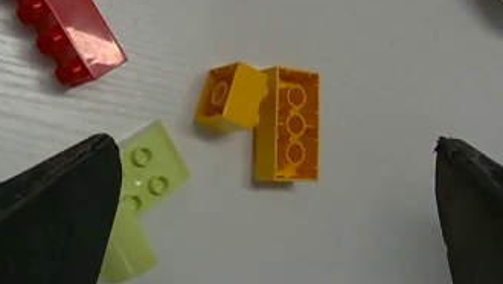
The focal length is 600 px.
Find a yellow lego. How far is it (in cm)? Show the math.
Location: (229, 95)
Edges: (222, 134), (242, 63)
Size in the image = sqrt((242 - 222)^2 + (134 - 63)^2) = 74 px
Physical size: about 4.0 cm
Distance from the camera = focal length * physical size / size in the image = 600 * 4.0 / 74 = 32.4 cm
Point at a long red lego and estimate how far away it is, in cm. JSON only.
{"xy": [61, 9], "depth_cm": 25.8}
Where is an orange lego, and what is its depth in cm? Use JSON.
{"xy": [287, 124], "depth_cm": 33.6}
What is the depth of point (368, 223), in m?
0.395
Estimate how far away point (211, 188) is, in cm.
32.8
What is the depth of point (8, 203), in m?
0.097
